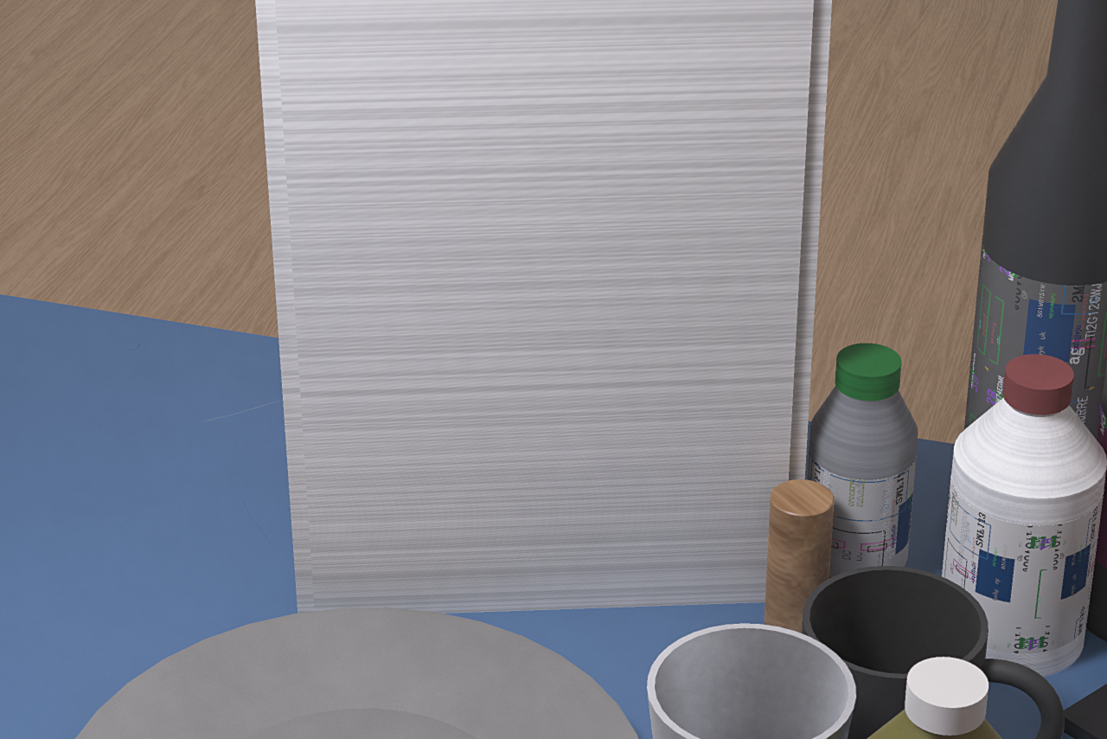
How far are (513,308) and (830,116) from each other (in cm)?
195.0

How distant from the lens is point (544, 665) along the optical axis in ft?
3.89

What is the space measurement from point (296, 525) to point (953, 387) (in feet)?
4.70

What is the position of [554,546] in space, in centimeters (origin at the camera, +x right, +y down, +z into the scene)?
(0.1, 8.3, 123.3)

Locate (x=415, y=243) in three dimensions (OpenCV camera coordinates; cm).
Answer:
(-6.0, -5.5, 114.3)

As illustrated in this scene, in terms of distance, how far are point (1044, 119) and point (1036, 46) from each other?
6.834 ft

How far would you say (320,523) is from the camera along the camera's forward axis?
121.9cm

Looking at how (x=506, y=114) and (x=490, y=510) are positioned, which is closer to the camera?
(x=506, y=114)

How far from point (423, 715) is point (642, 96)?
11.66 inches

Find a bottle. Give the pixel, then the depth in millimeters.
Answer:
(1027, 517), 1158 millimeters

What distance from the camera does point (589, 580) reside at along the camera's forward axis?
4.083ft

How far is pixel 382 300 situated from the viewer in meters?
1.16

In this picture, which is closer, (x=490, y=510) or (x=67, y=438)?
(x=490, y=510)

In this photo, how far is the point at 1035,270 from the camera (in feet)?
3.99

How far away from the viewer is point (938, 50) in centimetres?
321.7

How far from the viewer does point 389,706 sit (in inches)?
46.61

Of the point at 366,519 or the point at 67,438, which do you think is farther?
the point at 67,438

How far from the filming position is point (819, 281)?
8.974 ft
